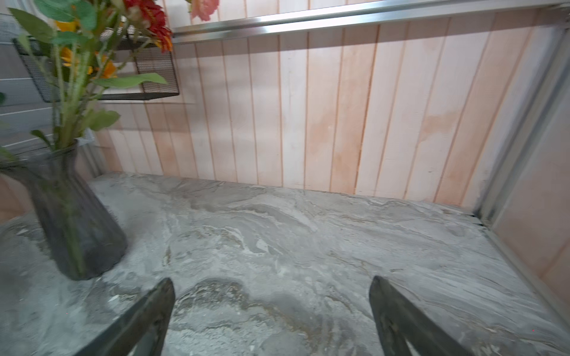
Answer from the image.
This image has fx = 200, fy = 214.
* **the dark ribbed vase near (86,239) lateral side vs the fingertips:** left
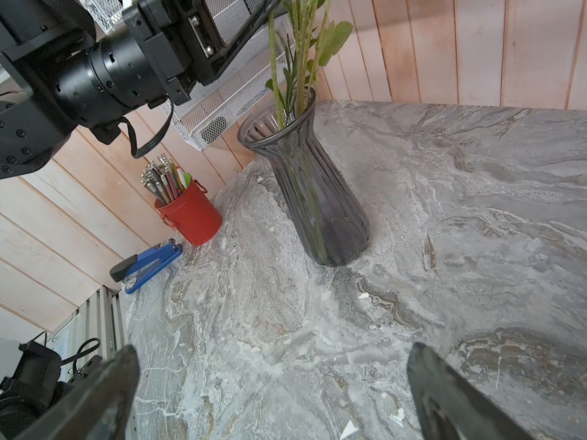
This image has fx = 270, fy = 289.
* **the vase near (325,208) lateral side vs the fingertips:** right
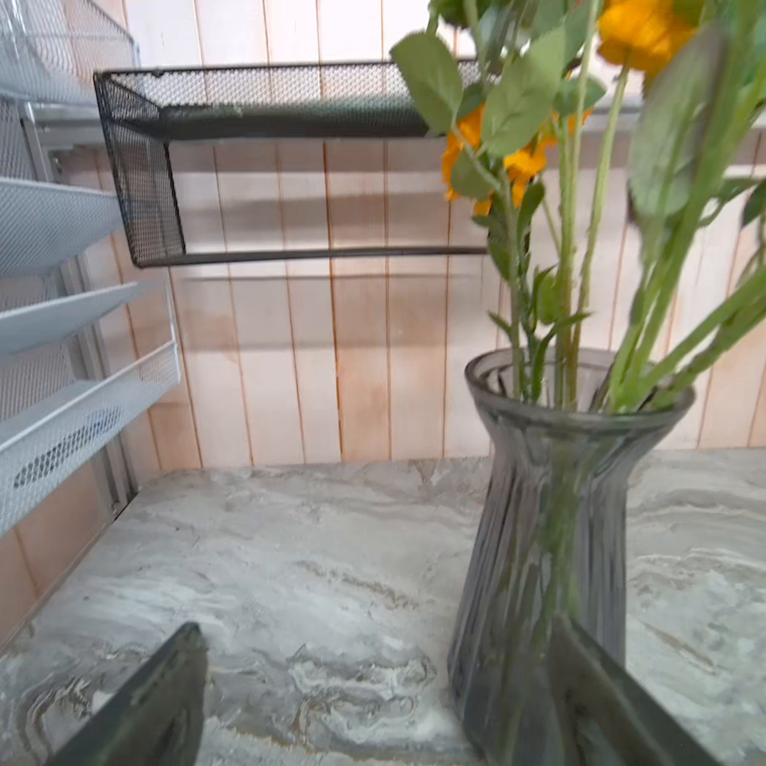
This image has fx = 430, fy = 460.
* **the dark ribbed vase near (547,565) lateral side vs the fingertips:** right
